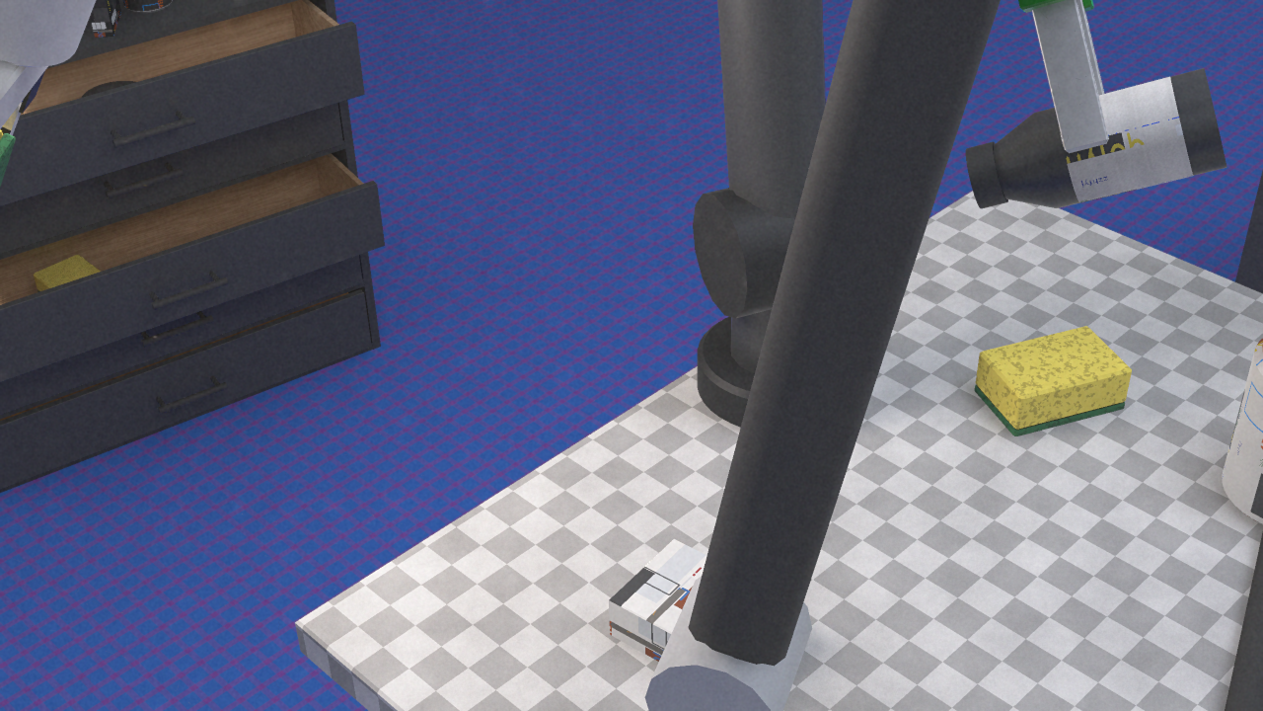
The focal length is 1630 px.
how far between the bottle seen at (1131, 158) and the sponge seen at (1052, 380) ~16.7 inches
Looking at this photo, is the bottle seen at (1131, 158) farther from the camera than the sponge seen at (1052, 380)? nope
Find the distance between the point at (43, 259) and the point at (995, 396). ~64.5 inches
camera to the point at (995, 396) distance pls ~45.9 inches
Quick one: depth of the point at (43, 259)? ~92.8 inches
